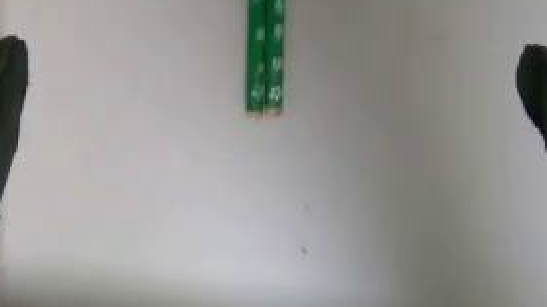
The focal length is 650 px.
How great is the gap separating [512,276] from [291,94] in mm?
115

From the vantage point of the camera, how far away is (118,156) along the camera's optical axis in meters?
0.247

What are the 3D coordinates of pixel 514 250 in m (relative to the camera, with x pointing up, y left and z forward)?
(-0.036, -0.092, 0.263)

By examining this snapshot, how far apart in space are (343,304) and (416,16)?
0.394ft

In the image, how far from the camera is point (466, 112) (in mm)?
237

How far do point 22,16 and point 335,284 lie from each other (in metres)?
0.158

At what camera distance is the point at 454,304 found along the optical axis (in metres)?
0.275

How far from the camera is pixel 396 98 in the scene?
0.237 m

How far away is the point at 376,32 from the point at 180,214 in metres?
0.103

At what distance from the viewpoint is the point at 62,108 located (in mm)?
238

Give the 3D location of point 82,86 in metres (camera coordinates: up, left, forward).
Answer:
(0.025, 0.071, 0.235)

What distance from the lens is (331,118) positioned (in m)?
0.242

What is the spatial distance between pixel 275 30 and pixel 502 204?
4.23 inches

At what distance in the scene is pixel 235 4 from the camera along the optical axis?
22.5 cm

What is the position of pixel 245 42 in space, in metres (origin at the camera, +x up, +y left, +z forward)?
(0.040, 0.010, 0.231)

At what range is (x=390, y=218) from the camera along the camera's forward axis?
25.7cm

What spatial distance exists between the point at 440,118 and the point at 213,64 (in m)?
0.084

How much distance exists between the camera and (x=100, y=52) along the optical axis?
0.229m
